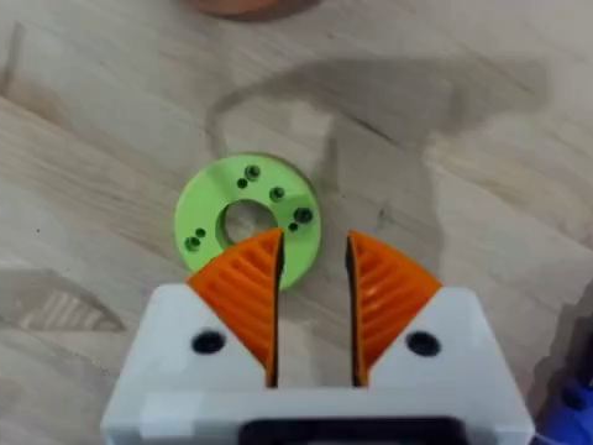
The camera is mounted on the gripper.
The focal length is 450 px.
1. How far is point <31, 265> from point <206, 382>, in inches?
10.3
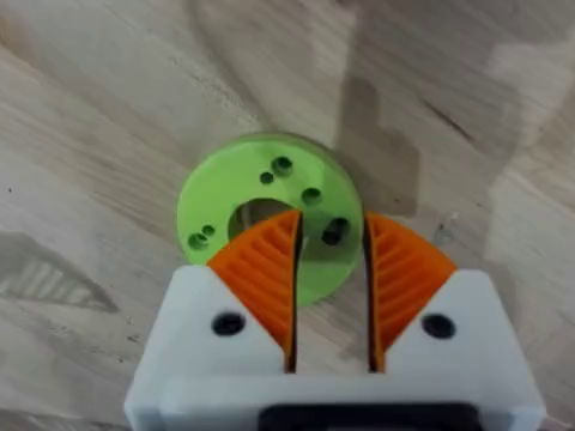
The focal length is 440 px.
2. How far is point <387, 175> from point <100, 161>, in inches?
5.7
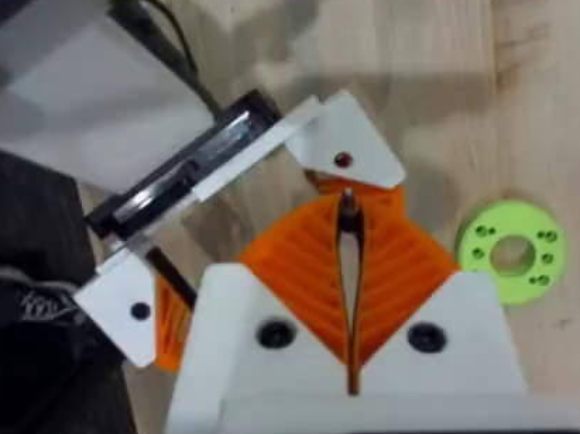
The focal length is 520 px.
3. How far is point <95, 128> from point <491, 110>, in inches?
12.7
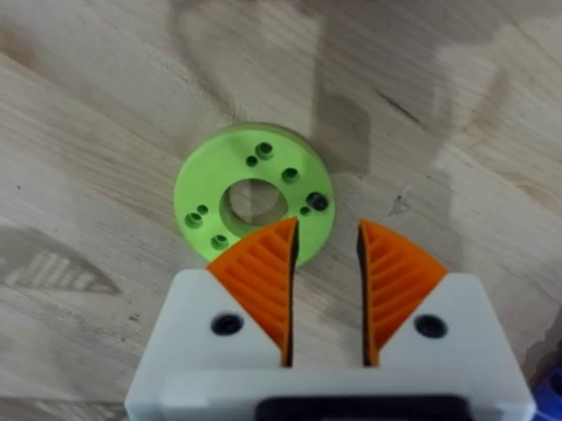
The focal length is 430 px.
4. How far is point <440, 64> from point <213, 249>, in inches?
6.4
